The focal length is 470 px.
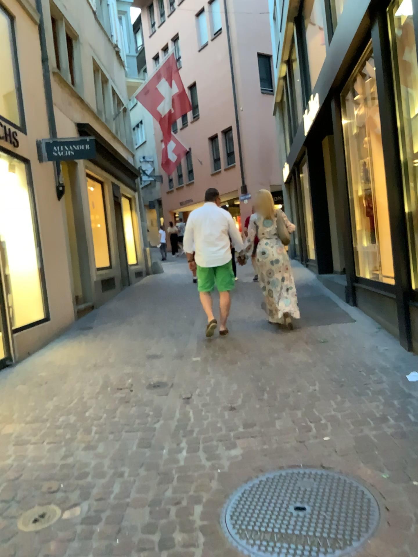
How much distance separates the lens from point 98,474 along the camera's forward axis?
264cm

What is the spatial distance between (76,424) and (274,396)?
1.46 metres

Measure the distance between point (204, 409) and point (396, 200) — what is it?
2409 mm

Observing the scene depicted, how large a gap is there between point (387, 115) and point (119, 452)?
3.50 metres

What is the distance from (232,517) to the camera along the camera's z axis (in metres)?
2.10

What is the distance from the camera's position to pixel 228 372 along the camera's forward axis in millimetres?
4238

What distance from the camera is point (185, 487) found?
2420 mm

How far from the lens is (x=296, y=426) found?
2.94 metres

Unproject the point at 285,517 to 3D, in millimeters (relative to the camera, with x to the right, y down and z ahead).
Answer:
(343, 1091, 2076)

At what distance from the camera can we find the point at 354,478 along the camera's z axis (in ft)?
7.54

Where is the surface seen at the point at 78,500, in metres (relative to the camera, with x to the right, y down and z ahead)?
(-0.67, 1.17, 2.40)

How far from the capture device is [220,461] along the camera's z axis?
264cm

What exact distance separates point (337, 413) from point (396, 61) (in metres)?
3.09

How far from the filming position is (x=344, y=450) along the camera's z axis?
258 cm

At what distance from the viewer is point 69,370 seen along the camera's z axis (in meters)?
4.69

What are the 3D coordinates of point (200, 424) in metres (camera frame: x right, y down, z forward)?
(-0.05, 1.03, 3.17)
